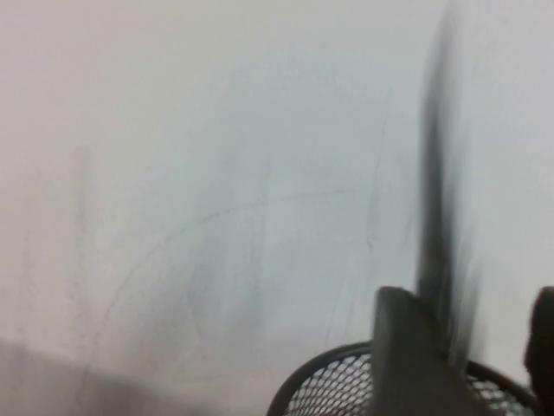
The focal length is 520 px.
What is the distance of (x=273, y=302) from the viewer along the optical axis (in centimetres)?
21.2

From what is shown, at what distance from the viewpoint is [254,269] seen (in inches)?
7.96

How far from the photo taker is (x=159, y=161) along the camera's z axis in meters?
0.168

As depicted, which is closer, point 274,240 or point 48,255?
point 48,255

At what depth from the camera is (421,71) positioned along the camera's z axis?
19.4 cm

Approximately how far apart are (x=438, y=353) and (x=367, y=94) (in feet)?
0.414

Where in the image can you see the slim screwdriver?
(437, 173)

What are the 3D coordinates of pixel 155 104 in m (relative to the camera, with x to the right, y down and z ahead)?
(-0.036, -0.035, 0.160)

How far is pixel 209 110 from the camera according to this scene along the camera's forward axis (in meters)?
0.168

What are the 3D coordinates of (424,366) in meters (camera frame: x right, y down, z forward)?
(0.022, 0.021, 0.077)

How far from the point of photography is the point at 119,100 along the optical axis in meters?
0.155

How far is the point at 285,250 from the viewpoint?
204 mm

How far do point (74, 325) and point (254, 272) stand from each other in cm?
6.6

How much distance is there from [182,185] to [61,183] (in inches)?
1.46

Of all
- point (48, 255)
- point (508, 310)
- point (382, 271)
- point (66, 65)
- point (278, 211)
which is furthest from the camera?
point (508, 310)

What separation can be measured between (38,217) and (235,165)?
6.4cm

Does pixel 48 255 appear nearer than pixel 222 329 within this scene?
Yes

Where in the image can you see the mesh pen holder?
[346,385]

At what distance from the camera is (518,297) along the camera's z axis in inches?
10.53
